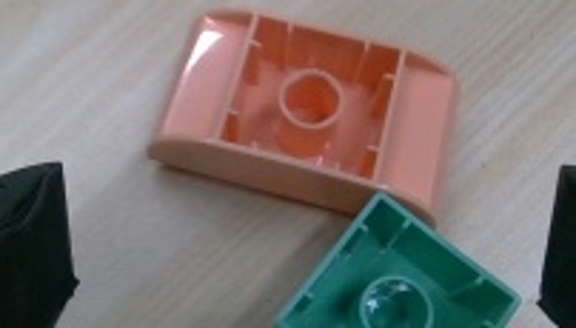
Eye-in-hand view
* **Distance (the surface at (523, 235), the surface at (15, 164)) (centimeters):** 12
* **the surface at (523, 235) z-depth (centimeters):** 14
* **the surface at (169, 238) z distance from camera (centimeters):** 14
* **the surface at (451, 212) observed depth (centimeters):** 14
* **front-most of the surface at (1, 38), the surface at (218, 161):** surface at (218, 161)
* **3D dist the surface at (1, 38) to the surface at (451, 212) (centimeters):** 12
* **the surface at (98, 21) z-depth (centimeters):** 15
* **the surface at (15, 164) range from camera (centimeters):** 14
